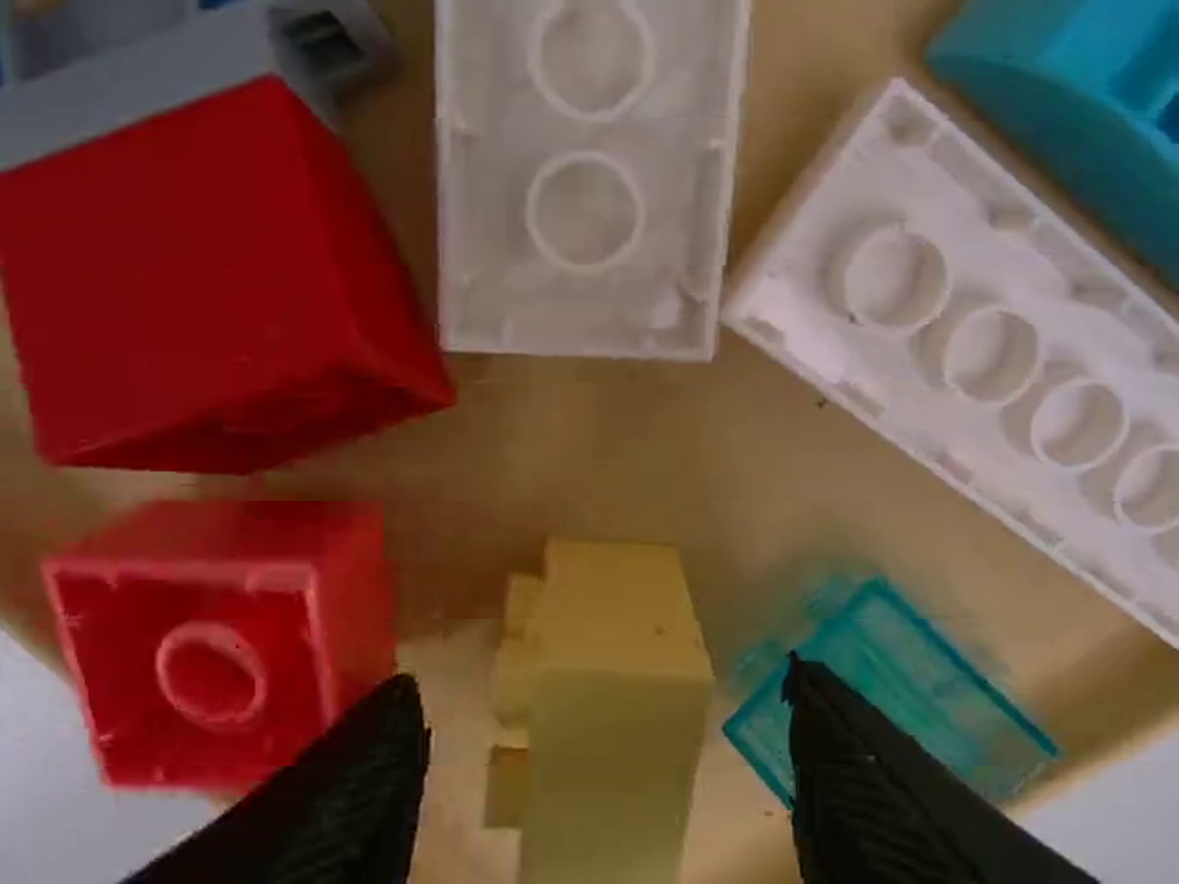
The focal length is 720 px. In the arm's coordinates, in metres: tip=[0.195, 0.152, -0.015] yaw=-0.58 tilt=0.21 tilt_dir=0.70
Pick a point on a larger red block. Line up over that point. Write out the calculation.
Larger red block: pixel (194, 279)
Spot straight below the gripper: (609, 709)
Gap right in the picture ≈ -0.038 m
Gap up in the picture ≈ 0.056 m
Picture right, in the arm's axes = (cos(yaw), sin(yaw)) = (cos(-0.58), sin(-0.58)) = (0.836, -0.548)
Picture up, in the arm's axes = (-sin(yaw), cos(yaw)) = (0.548, 0.836)
Move = gap right × picture right + gap up × picture up = -0.038 × (0.836, -0.548) + 0.056 × (0.548, 0.836) = (-0.001, 0.068) m
Goal = tip + move = (0.195, 0.152) + (-0.001, 0.068) = (0.194, 0.220) m
Distance to move = √((-0.001)² + 0.068²) = 0.068 m
Lined up already (within 0.02 m)? 0.068 ≥ 0.02, so no
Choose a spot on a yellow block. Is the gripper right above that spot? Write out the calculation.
Yellow block: pixel (612, 737)
Spot straight below the gripper: (609, 709)
Gap right in the picture ≈ -0.001 m
Gap up in the picture ≈ 0.009 m, after correcting for the viewing angle (in raw pixels, the point is below the landing spot)
Picture right, in the arm's axes = (cos(yaw), sin(yaw)) = (cos(-0.58), sin(-0.58)) = (0.836, -0.548)
Picture up, in the arm's axes = (-sin(yaw), cos(yaw)) = (0.548, 0.836)
Move = gap right × picture right + gap up × picture up = -0.001 × (0.836, -0.548) + 0.009 × (0.548, 0.836) = (0.004, 0.008) m
Goal = tip + move = (0.195, 0.152) + (0.004, 0.008) = (0.199, 0.160) m
Distance to move = √(0.004² + 0.008²) = 0.009 m
Lined up (within 0.02 m)? 0.009 < 0.02, so yes
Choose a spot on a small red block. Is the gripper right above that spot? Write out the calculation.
Small red block: pixel (221, 636)
Spot straight below the gripper: (609, 709)
Gap right in the picture ≈ -0.044 m
Gap up in the picture ≈ 0.018 m
Picture right, in the arm's axes = (cos(yaw), sin(yaw)) = (cos(-0.58), sin(-0.58)) = (0.836, -0.548)
Picture up, in the arm's axes = (-sin(yaw), cos(yaw)) = (0.548, 0.836)
Move = gap right × picture right + gap up × picture up = -0.044 × (0.836, -0.548) + 0.018 × (0.548, 0.836) = (-0.027, 0.039) m
Goal = tip + move = (0.195, 0.152) + (-0.027, 0.039) = (0.168, 0.191) m
Distance to move = √((-0.027)² + 0.039²) = 0.047 m
Lined up (within 0.02 m)? 0.047 ≥ 0.02, so no
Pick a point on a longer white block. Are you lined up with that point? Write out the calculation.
Longer white block: pixel (1014, 350)
Spot straight below the gripper: (609, 709)
Gap right in the picture ≈ 0.049 m
Gap up in the picture ≈ 0.047 m
Picture right, in the arm's axes = (cos(yaw), sin(yaw)) = (cos(-0.58), sin(-0.58)) = (0.836, -0.548)
Picture up, in the arm's axes = (-sin(yaw), cos(yaw)) = (0.548, 0.836)
Move = gap right × picture right + gap up × picture up = 0.049 × (0.836, -0.548) + 0.047 × (0.548, 0.836) = (0.067, 0.012) m
Goal = tip + move = (0.195, 0.152) + (0.067, 0.012) = (0.262, 0.164) m
Distance to move = √(0.067² + 0.012²) = 0.068 m
Lined up (within 0.02 m)? 0.068 ≥ 0.02, so no
